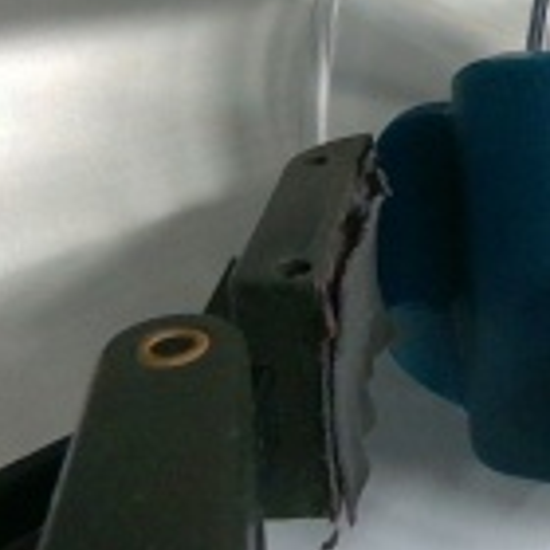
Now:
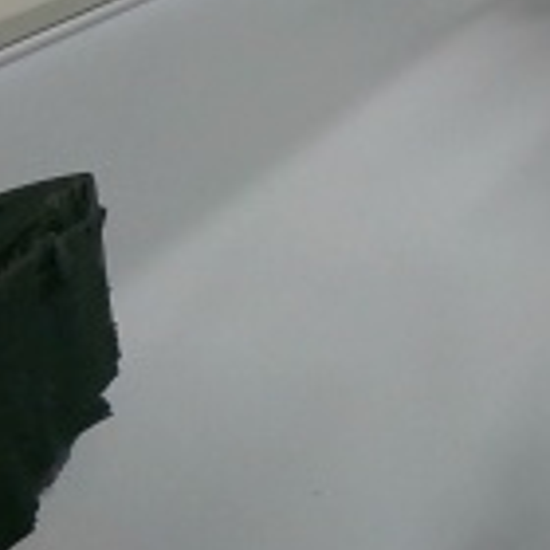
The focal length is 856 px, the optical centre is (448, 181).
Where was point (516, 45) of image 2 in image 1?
out of view
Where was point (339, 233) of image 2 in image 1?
out of view
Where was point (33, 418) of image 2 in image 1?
on the gripper
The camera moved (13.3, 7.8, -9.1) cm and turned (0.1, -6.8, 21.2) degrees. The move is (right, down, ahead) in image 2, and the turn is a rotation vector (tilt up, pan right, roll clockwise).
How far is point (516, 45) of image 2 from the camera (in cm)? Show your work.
Same point in image 1: out of view, so can't triangulate
Depth ≈ 32.2 cm
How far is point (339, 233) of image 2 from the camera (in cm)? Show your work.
Same point in image 1: out of view, so can't triangulate
Depth ≈ 23.3 cm
